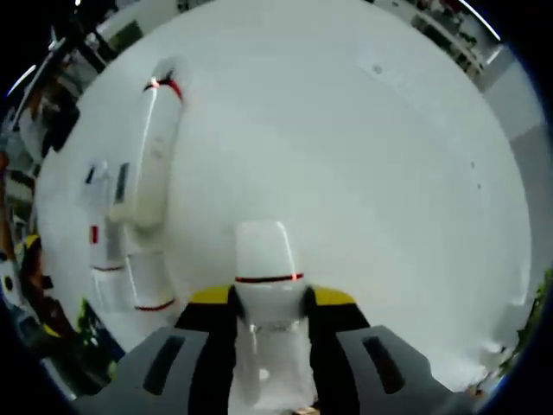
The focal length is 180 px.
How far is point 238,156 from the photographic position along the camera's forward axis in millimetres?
139

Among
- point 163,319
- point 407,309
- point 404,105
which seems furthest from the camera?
point 404,105

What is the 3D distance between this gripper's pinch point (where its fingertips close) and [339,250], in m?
0.044

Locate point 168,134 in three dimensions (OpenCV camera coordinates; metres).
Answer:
(-0.088, -0.062, 0.127)

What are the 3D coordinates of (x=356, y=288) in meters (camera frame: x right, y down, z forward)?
(0.065, 0.062, 0.123)

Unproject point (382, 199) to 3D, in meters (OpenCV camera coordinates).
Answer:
(0.091, -0.007, 0.134)

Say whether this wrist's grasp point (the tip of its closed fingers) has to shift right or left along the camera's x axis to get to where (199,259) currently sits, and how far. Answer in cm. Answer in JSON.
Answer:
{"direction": "left", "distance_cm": 6.7}

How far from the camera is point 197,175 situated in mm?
137

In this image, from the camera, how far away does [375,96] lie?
153 mm

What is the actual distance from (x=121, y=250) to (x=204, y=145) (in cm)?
12.5

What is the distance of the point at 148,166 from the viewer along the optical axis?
4.22 inches

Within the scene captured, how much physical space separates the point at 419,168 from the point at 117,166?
26.8 centimetres

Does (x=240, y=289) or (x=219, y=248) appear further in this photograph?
(x=219, y=248)

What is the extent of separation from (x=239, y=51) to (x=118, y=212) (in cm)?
22.1

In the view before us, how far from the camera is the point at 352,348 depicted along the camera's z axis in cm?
4.7

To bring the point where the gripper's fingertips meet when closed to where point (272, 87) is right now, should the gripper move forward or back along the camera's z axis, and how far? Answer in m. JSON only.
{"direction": "forward", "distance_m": 0.024}

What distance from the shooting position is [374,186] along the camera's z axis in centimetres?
13.6

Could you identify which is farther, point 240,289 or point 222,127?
point 222,127

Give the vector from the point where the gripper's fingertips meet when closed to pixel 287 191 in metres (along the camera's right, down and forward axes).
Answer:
(-0.001, -0.068, 0.007)

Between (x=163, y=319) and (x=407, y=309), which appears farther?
(x=407, y=309)

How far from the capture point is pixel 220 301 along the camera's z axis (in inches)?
3.27

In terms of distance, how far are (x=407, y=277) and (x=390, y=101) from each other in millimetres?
188

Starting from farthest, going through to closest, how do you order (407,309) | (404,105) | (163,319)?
(404,105) → (407,309) → (163,319)

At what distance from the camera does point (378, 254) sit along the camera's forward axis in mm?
127

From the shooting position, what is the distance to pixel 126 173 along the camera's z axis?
0.316ft

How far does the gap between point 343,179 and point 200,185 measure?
0.113 meters

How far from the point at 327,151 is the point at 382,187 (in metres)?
0.056
